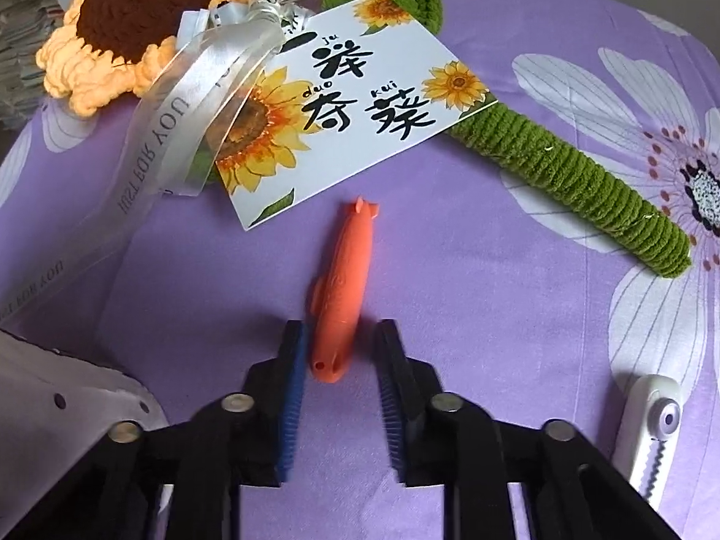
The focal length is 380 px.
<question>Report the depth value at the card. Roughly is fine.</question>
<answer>14 cm.</answer>
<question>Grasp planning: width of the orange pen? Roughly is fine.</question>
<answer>2 cm.</answer>
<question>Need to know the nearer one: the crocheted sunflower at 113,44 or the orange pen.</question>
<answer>The orange pen.</answer>
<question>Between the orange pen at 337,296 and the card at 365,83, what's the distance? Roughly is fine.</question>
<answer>8 cm.</answer>
